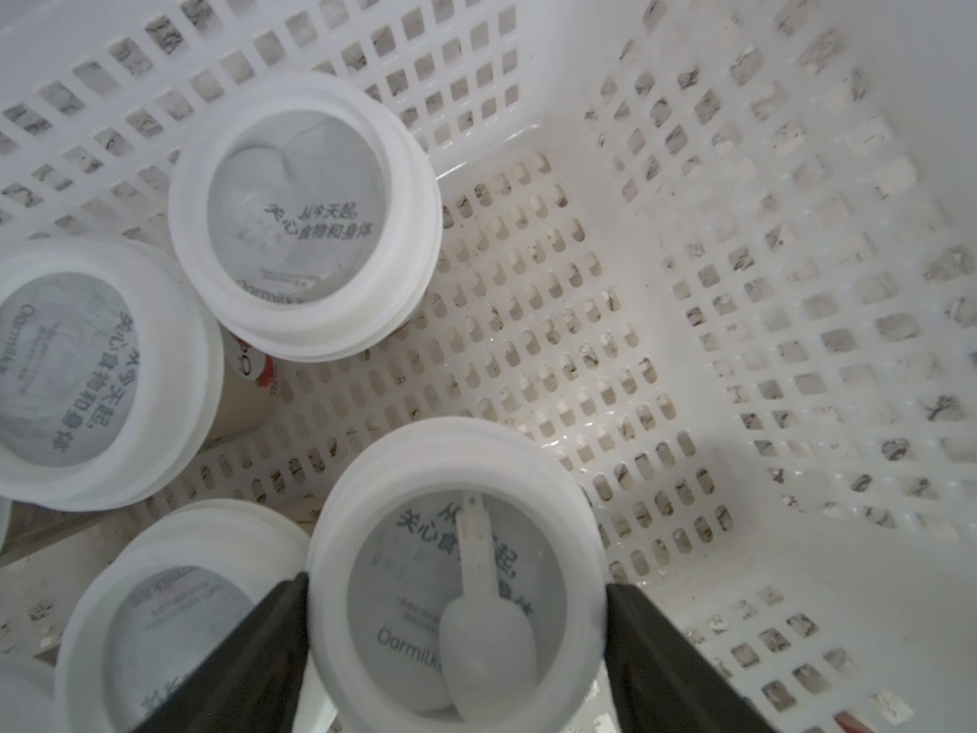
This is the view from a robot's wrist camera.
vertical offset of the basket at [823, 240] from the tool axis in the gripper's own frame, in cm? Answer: 6.7 cm up
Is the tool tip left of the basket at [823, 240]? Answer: yes
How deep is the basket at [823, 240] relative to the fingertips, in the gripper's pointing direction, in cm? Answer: about 4.1 cm
